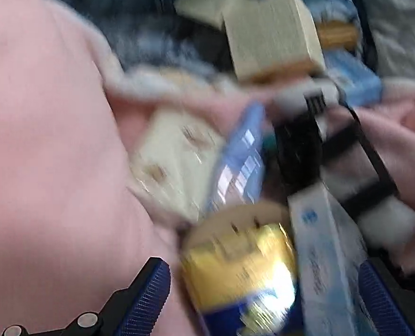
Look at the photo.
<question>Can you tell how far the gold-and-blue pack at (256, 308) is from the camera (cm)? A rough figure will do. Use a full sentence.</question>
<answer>Seen from the camera, the gold-and-blue pack at (256, 308) lies at a depth of 12 cm.</answer>
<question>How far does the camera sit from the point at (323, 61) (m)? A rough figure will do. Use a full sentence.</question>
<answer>The camera sees the point at (323, 61) at a depth of 0.22 m.</answer>
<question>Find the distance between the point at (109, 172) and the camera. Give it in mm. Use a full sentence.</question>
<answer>The point at (109, 172) lies at roughly 155 mm from the camera.</answer>
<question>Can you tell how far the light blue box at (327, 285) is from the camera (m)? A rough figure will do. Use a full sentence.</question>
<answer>The camera is separated from the light blue box at (327, 285) by 0.11 m.</answer>
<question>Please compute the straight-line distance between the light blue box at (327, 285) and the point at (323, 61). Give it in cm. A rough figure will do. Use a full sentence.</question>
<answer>Taking depth into account, the light blue box at (327, 285) and the point at (323, 61) are 19 cm apart.</answer>
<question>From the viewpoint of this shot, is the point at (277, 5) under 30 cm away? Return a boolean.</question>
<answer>true</answer>
